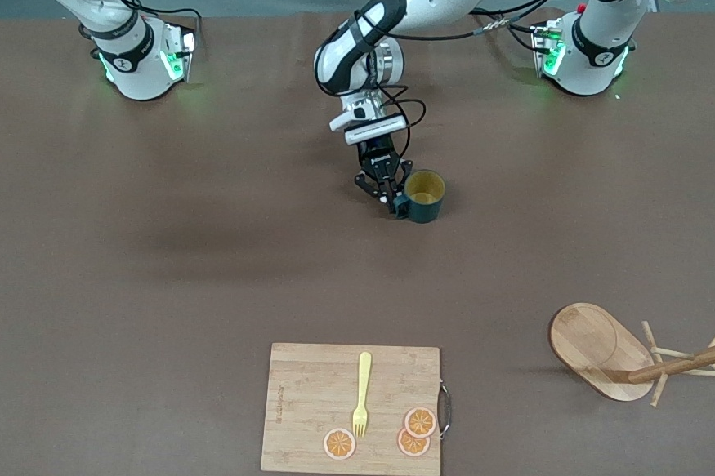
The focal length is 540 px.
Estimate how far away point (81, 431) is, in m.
1.027
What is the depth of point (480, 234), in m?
1.154
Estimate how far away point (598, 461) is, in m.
0.987
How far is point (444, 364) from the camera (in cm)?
105.7
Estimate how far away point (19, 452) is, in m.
1.013
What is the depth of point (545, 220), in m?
1.163
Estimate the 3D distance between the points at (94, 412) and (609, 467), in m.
0.972
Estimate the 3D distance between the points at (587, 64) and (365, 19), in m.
0.595
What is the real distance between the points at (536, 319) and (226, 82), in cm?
90.1
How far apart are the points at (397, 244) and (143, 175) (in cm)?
59.7
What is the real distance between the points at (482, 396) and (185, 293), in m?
0.635
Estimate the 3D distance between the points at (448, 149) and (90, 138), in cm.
83.2
